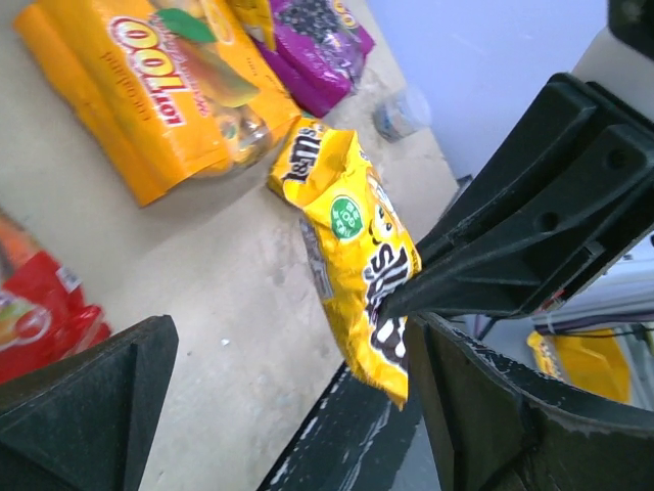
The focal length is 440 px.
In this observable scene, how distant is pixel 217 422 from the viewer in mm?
304

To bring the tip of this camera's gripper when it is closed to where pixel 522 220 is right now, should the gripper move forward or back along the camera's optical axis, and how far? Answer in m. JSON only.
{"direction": "forward", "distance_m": 0.033}

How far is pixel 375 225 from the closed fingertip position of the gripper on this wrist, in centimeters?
4.6

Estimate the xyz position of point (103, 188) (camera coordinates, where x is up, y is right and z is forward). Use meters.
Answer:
(0.038, -0.149, 0.288)

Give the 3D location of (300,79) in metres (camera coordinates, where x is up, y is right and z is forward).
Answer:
(0.157, -0.025, 0.416)

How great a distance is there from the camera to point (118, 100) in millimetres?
256

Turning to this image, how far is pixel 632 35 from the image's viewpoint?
16.1cm

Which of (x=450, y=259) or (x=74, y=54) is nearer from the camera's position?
(x=450, y=259)

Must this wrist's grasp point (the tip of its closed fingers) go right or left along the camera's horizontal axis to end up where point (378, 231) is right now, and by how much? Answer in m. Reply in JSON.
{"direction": "right", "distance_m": 0.030}

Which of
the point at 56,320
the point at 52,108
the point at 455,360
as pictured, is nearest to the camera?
the point at 455,360

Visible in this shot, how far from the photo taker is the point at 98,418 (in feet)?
0.308

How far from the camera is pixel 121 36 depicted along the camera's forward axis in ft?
0.816

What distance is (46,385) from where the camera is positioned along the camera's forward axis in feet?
0.273

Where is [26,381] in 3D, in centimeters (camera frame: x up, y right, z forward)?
(-2.7, -6.1, 8.7)

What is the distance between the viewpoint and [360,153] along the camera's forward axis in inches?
6.75

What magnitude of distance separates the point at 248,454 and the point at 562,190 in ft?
0.883

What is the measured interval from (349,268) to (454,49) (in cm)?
63.2

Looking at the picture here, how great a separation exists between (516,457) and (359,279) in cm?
9.2

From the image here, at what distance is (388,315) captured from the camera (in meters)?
0.196

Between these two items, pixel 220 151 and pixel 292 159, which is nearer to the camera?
pixel 220 151

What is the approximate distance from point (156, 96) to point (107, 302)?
0.129 m

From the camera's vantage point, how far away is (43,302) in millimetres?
189

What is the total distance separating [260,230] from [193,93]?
0.446 feet

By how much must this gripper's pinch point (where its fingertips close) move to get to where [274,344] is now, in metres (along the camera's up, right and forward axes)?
(-0.055, -0.032, 0.212)

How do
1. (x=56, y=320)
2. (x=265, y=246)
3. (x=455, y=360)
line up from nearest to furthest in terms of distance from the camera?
(x=455, y=360)
(x=56, y=320)
(x=265, y=246)

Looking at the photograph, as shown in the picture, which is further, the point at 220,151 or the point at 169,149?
the point at 220,151

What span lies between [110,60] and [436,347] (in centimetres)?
24.1
